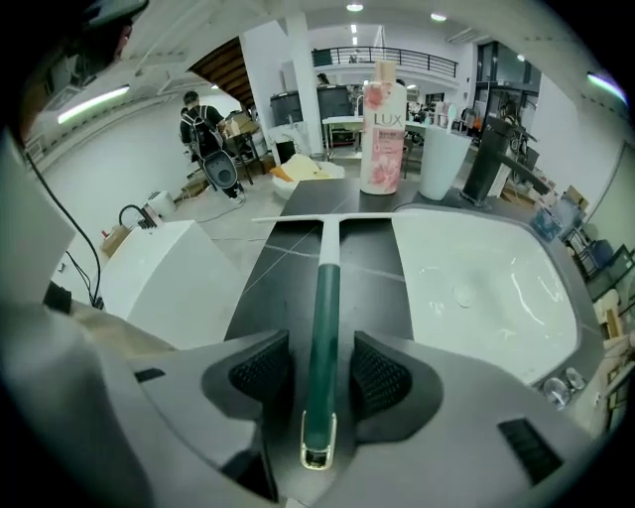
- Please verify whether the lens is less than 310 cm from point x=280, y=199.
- yes
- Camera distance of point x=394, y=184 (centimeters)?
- It's roughly 24.5 cm from the lens.
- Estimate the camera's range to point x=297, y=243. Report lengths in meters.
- Roughly 0.205 m from the viewpoint.
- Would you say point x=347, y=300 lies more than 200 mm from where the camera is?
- no
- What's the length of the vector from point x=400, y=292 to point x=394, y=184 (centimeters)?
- roughly 20.6 cm
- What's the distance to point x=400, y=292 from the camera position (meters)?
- 0.147 m or so.
